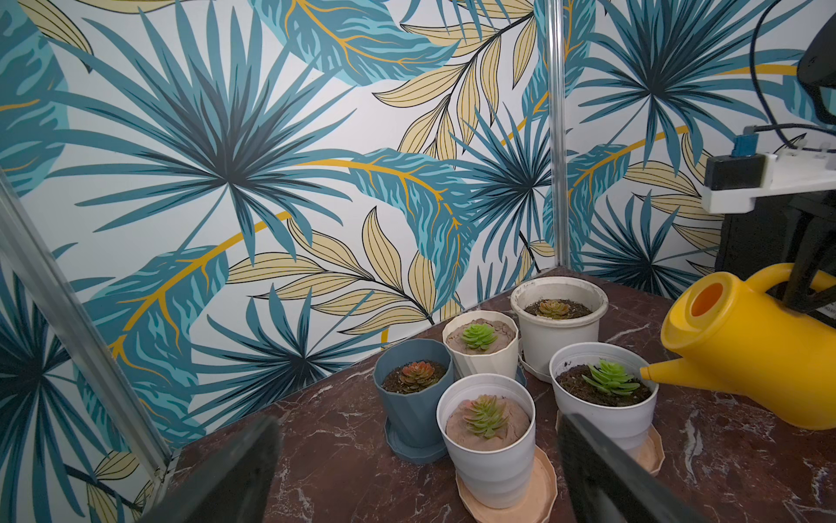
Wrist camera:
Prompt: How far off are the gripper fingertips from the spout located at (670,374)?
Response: 40.3 centimeters

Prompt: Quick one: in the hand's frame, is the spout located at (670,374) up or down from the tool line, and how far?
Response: 18.4 centimeters down

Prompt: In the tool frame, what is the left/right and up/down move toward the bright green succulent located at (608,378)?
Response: 26.1 centimeters right and 22.8 centimeters down

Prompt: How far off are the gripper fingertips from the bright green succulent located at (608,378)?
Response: 41.4 centimeters

